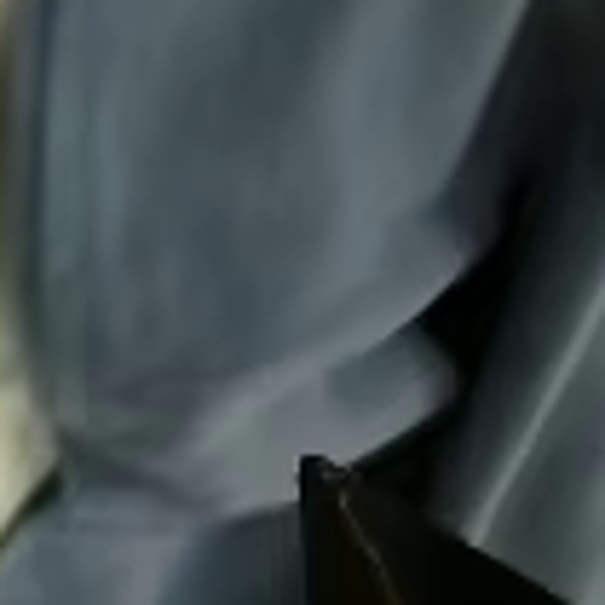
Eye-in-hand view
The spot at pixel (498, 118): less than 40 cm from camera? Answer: yes
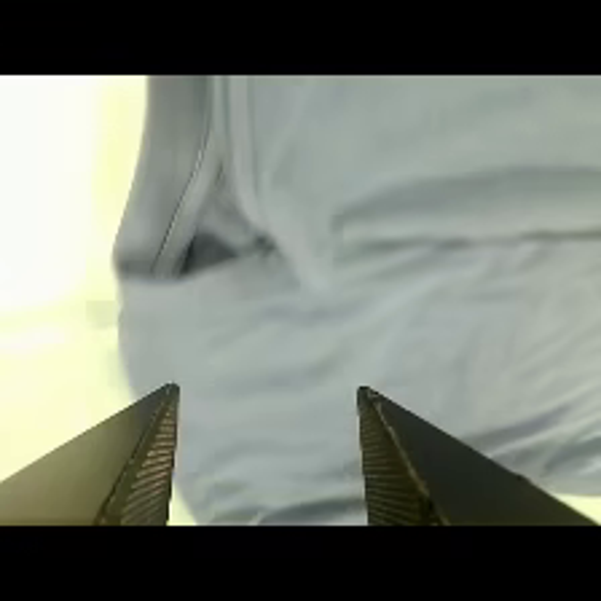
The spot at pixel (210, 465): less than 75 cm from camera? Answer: yes
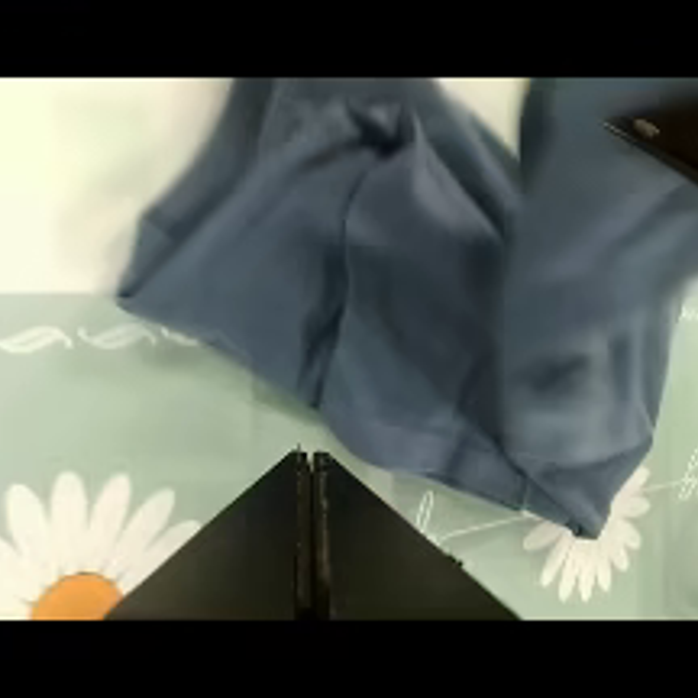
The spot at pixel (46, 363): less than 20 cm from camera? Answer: no
